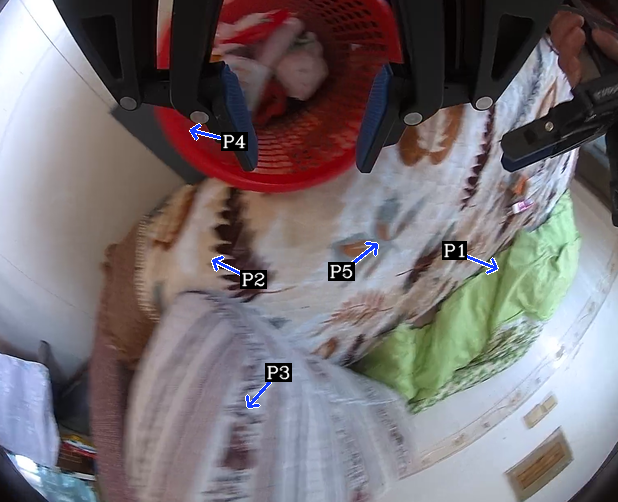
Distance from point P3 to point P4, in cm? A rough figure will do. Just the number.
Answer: 23
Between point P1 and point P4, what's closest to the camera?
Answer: point P4
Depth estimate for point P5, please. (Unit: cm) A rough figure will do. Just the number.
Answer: 35
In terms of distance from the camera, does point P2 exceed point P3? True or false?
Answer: True
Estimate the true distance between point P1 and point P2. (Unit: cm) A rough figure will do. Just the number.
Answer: 84
